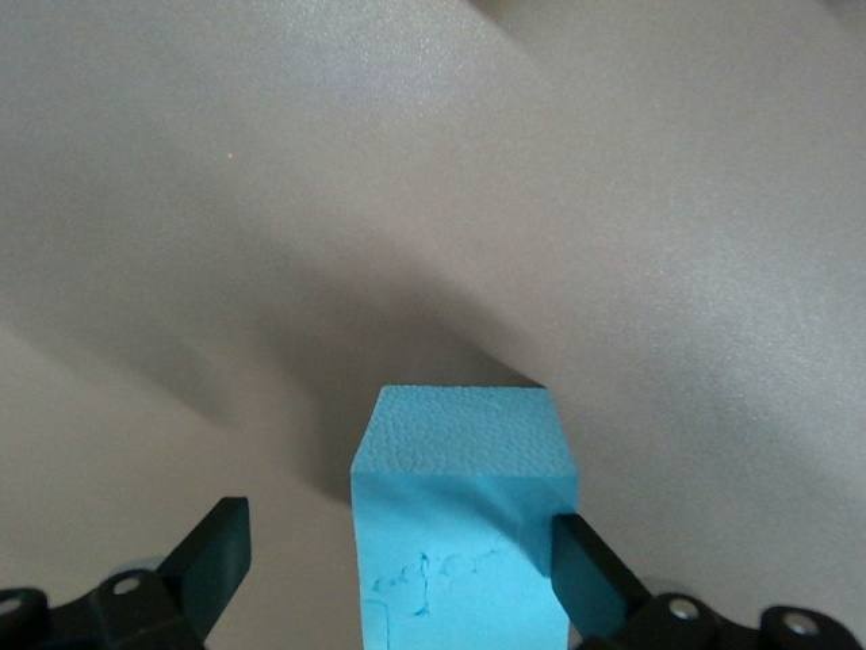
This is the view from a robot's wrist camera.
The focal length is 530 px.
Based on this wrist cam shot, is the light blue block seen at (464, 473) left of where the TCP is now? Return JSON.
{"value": false}

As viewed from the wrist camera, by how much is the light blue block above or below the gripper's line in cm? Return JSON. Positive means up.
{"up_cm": 2.8}

